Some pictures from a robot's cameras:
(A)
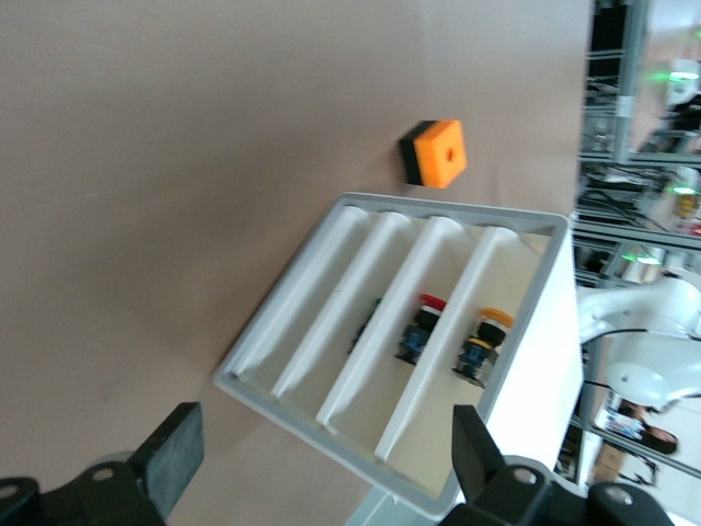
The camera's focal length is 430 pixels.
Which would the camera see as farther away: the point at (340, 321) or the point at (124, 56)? the point at (340, 321)
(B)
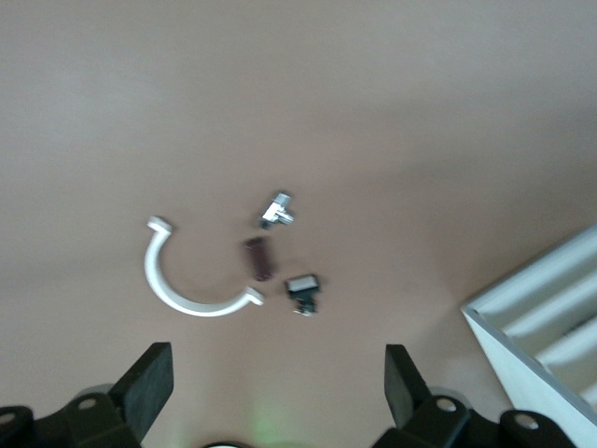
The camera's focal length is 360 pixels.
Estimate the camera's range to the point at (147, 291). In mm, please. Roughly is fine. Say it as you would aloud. five hundred forty-two millimetres
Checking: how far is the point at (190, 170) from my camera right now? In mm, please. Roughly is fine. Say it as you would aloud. four hundred ninety-four millimetres
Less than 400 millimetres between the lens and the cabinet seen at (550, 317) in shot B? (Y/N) N
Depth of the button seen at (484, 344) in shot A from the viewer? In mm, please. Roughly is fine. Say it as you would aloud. four hundred twenty-eight millimetres
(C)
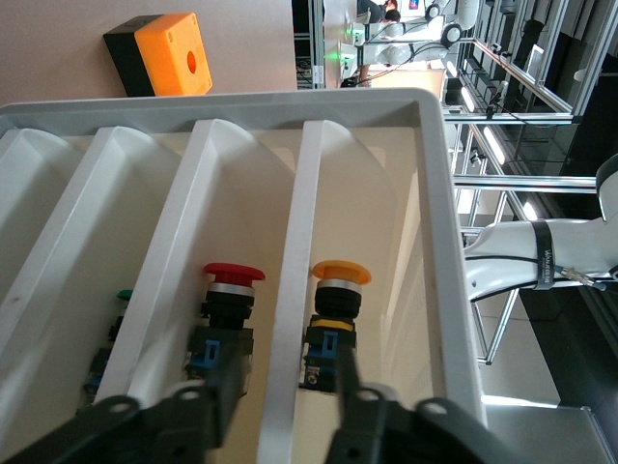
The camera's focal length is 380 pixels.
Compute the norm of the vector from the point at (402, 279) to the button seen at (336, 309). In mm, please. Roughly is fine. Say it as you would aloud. seventy-seven millimetres
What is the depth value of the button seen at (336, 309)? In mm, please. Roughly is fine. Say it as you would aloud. two hundred thirty millimetres
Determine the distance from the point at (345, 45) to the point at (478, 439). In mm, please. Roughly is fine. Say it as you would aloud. two thousand five hundred forty-eight millimetres
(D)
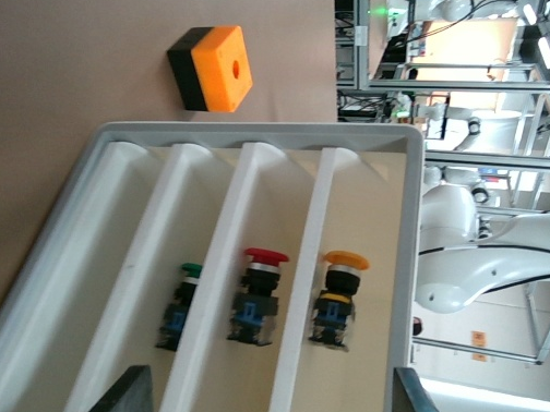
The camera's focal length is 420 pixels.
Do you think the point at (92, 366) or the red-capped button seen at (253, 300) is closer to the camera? the point at (92, 366)
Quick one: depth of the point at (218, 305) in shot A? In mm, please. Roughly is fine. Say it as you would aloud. four hundred sixty-five millimetres
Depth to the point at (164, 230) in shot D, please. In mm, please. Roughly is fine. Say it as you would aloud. three hundred forty-nine millimetres
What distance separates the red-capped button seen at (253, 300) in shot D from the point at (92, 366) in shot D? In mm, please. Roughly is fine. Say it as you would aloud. one hundred twenty-five millimetres
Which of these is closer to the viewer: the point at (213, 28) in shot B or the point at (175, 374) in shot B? the point at (213, 28) in shot B
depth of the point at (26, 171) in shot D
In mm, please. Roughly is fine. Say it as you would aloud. three hundred thirty-four millimetres
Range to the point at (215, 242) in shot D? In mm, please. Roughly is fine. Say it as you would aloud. three hundred seven millimetres
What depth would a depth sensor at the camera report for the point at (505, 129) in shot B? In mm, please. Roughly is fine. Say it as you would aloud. five hundred thirty-seven millimetres
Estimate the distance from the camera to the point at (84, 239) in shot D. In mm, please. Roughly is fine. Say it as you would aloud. three hundred sixty millimetres
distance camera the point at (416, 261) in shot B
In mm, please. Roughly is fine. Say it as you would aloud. five hundred ninety millimetres
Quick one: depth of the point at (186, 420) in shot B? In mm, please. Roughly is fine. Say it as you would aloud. six hundred twenty-eight millimetres
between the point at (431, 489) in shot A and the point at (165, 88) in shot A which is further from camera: the point at (165, 88) in shot A
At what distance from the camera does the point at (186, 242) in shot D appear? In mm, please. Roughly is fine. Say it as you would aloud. three hundred eighty-eight millimetres
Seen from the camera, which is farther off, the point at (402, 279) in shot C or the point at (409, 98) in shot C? the point at (402, 279) in shot C
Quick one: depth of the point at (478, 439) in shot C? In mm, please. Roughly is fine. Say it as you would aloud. ninety-five millimetres
